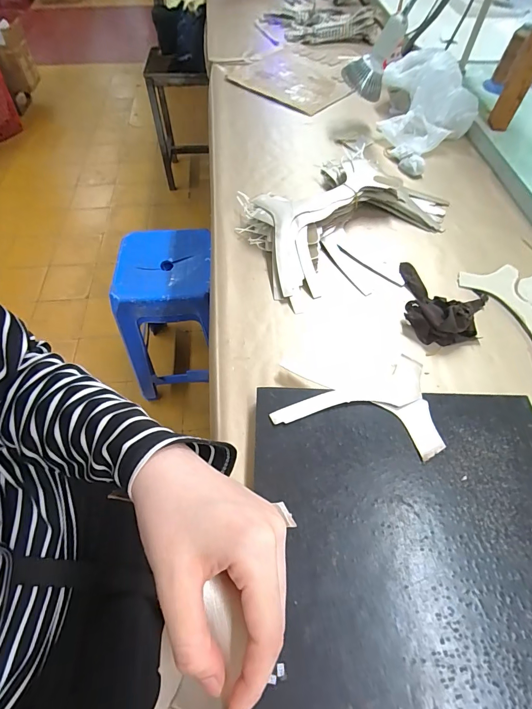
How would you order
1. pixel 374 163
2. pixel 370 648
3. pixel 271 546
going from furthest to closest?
pixel 374 163
pixel 370 648
pixel 271 546

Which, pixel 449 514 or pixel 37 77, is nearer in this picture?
pixel 449 514

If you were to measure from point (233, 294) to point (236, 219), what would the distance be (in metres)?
0.16

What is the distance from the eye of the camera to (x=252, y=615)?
6.67 inches

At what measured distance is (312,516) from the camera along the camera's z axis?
334mm

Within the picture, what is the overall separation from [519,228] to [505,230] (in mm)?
24

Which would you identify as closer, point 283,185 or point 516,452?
point 516,452

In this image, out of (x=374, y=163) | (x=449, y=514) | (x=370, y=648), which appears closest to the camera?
(x=370, y=648)

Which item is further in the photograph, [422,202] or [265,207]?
[422,202]

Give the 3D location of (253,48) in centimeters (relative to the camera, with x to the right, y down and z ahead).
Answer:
(-2.8, -71.3, 84.0)

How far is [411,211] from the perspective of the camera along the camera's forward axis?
58.4 cm

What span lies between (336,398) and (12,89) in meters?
2.35

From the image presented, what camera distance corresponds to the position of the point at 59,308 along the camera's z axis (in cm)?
137.7

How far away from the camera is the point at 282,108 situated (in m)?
0.74

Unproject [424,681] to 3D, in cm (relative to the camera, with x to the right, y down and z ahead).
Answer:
(12.0, 24.7, 27.3)

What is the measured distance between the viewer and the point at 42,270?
4.778ft

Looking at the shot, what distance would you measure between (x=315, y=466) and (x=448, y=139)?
67.7cm

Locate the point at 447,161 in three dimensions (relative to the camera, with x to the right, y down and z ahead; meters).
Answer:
(0.331, -0.353, 0.658)

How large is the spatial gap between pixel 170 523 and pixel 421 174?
68.7 cm

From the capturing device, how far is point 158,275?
2.928 ft

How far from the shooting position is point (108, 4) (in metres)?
1.95

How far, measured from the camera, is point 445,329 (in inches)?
17.40

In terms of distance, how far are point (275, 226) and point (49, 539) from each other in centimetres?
47.2
